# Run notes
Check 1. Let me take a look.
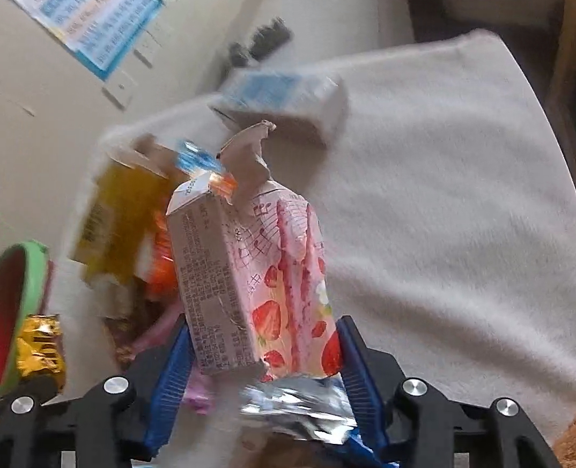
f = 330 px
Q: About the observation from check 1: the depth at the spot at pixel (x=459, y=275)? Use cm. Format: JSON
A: {"answer_cm": 18.3}
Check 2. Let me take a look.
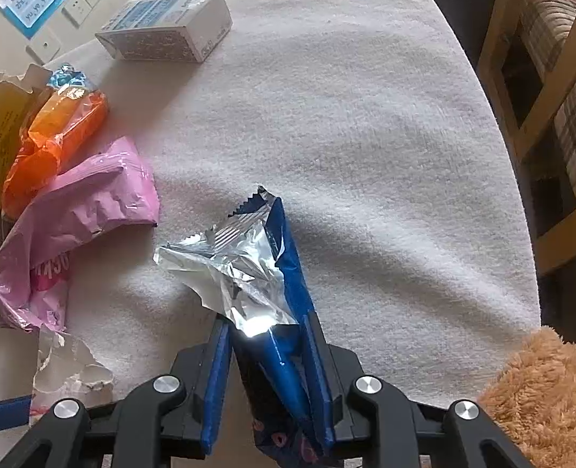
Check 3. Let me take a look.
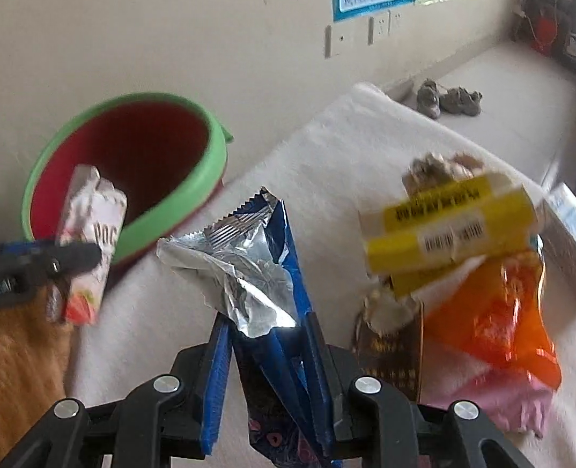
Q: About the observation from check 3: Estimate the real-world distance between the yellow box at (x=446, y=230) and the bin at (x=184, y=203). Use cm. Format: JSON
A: {"answer_cm": 19.4}
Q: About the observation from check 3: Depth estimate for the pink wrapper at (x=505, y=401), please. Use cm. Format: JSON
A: {"answer_cm": 14.4}
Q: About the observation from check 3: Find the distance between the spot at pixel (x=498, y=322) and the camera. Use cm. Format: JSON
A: {"answer_cm": 17.0}
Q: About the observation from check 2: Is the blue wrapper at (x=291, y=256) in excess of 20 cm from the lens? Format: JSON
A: {"answer": false}
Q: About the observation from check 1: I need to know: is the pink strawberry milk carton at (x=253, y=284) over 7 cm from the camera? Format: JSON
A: {"answer": true}
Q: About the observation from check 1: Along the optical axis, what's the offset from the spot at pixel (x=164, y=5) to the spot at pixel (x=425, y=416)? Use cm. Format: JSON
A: {"answer_cm": -76.4}
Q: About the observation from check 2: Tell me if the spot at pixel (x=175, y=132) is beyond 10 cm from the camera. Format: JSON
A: {"answer": true}
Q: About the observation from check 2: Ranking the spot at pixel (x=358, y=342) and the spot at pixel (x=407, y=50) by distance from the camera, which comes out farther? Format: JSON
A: {"answer": "spot at pixel (x=407, y=50)"}
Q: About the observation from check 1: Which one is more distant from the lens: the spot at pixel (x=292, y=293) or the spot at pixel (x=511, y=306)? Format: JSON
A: {"answer": "spot at pixel (x=511, y=306)"}
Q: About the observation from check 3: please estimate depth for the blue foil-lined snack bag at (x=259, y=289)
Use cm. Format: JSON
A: {"answer_cm": 11.8}
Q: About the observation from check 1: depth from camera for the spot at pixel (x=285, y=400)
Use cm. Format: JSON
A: {"answer_cm": 15.8}
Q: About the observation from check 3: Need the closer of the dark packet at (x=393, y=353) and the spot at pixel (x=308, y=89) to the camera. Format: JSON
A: {"answer": "dark packet at (x=393, y=353)"}
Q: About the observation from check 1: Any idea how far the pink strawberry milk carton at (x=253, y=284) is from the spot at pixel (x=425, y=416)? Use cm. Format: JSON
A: {"answer_cm": 6.5}
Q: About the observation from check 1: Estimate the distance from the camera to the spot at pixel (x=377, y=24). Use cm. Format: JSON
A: {"answer_cm": 96.5}
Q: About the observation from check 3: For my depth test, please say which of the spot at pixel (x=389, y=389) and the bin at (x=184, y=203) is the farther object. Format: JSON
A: {"answer": "bin at (x=184, y=203)"}
